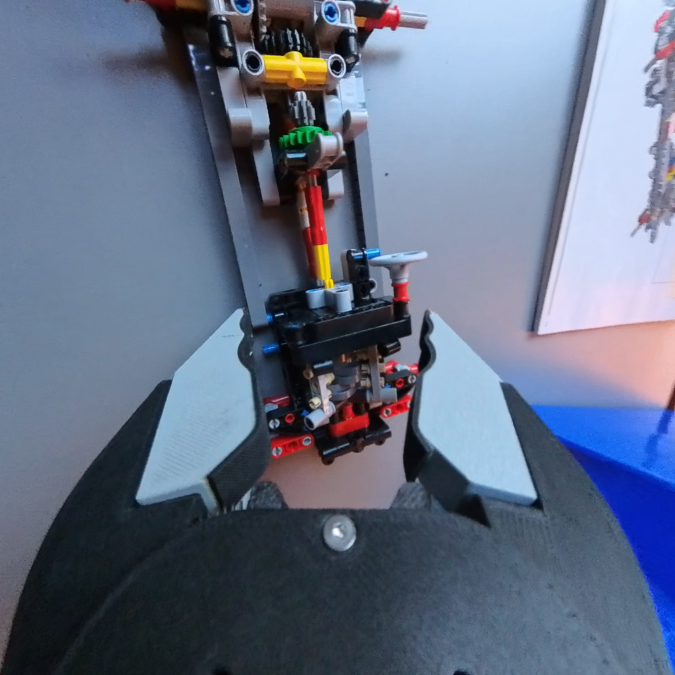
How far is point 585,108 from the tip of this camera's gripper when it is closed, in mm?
196

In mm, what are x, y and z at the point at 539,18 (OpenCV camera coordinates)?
(109, -172, 153)

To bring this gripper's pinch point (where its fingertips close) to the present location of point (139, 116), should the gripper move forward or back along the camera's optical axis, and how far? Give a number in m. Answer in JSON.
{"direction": "back", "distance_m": 0.037}

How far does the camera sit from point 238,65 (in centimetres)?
10.4

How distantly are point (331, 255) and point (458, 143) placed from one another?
96 millimetres

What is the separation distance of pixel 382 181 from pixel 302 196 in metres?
0.049

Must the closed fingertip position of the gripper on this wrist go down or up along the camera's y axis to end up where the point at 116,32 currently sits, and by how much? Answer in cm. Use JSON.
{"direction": "up", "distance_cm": 10.1}

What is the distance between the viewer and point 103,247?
0.407 ft

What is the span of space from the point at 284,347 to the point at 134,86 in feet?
0.402

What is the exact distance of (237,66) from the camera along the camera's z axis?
105mm

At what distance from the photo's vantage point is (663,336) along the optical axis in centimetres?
26.7

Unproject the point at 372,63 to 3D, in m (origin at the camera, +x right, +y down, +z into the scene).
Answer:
(0.017, -0.131, 0.135)

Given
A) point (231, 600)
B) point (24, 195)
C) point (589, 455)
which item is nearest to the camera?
point (231, 600)

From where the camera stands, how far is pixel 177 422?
0.074m

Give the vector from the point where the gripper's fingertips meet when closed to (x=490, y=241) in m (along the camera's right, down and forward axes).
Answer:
(0.099, -0.048, 0.030)

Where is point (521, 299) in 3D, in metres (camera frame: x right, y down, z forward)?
(0.132, -0.028, 0.204)

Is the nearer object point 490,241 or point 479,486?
point 479,486

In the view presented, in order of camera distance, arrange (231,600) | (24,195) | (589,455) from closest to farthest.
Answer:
(231,600) < (24,195) < (589,455)

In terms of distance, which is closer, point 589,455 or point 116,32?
point 116,32

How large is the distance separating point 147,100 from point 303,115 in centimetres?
6.5

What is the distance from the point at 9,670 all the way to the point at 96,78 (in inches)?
6.63

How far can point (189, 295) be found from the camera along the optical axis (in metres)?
0.140

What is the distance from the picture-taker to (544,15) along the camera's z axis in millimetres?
153

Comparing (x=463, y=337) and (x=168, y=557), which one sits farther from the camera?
(x=463, y=337)

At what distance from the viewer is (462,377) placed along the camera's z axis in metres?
0.091

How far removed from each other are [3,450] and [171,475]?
0.142 metres

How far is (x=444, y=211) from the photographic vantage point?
16.8 centimetres
